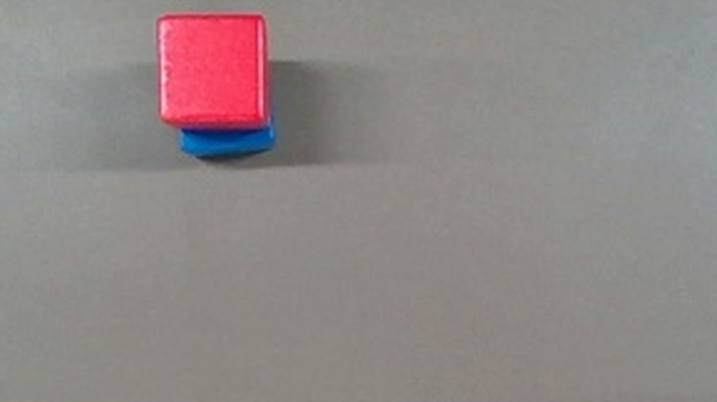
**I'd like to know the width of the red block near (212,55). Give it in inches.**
1.9 in

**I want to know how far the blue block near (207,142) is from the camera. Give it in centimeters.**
50.3 cm

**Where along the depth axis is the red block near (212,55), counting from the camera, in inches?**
17.3 in

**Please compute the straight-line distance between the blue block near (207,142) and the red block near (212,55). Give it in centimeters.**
6.9 cm

